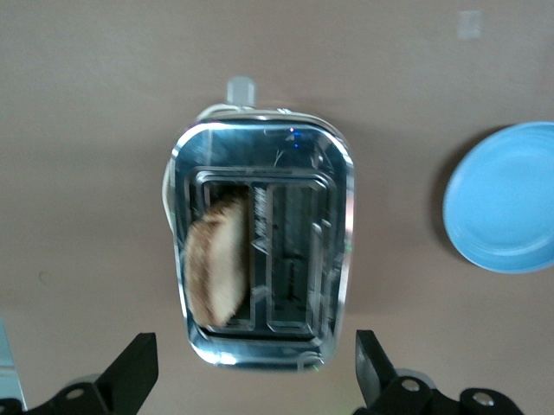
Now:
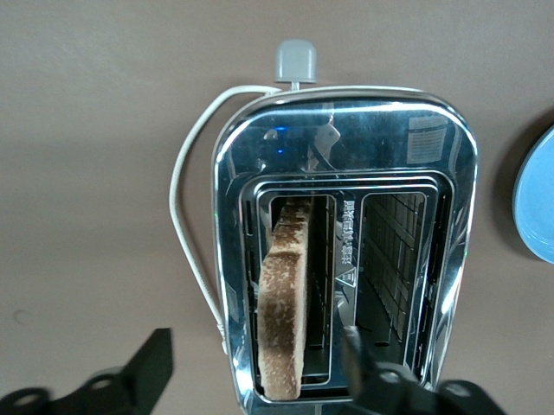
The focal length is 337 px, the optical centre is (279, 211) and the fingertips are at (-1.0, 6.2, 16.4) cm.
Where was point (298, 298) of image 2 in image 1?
[215, 251]
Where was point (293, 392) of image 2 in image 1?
[210, 317]
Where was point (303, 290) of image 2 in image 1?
[230, 251]
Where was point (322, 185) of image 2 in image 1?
[242, 177]
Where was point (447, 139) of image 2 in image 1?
[325, 150]
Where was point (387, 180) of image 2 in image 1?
[286, 176]
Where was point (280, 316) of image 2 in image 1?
[199, 259]
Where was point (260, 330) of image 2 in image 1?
[187, 269]
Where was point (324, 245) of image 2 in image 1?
[248, 221]
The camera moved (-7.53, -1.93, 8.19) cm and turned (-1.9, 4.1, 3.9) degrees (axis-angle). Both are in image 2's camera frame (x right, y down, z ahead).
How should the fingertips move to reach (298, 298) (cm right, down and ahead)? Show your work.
Match in image 1: (215, 251)
Lens distortion: small
Corrected for the turn = (215, 251) rotated by (1.9, -4.1, -3.9) degrees = (192, 245)
Shift in x = 192 - 298 = -106 px
Pixels from centre = 192 - 279 = -87 px
Depth = (focal length * move right - pixels from centre * move ahead) / shift = (337 * (-7.53) - (-87) * 8.19) / (-106) = (-2537.61 - (-712.53)) / (-106) = -1825.08 / (-106) = 17.2 cm
Right of the camera = (x - centre x) * depth / focal length = (298 - 279) * 17.2 / 337 = 1.0 cm
Down from the camera = (y - centre y) * depth / focal length = (298 - 211) * 17.2 / 337 = 4.4 cm
Offset = (right, down, depth) - fingertips = (1.0, 4.4, 17.2) - (-1.0, 6.2, 16.4) = (2.0, -1.8, 0.8) cm
Between the fingers? maybe
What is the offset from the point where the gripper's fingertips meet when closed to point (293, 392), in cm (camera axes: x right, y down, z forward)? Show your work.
Match in image 1: (210, 317)
Lens distortion: small
Corrected for the turn = (210, 317) rotated by (1.9, -4.1, -3.9) degrees = (192, 312)
Shift in x = 192 - 293 = -101 px
Pixels from centre = 192 - 279 = -87 px
Depth = (focal length * move right - pixels from centre * move ahead) / shift = (337 * (-7.53) - (-87) * 8.19) / (-101) = (-2537.61 - (-712.53)) / (-101) = -1825.08 / (-101) = 18.1 cm
Right of the camera ~ 0.7 cm
Down from the camera ~ 9.9 cm
Offset = (right, down, depth) - fingertips = (0.7, 9.9, 18.1) - (-1.0, 6.2, 16.4) = (1.7, 3.7, 1.7) cm
Between the fingers? no
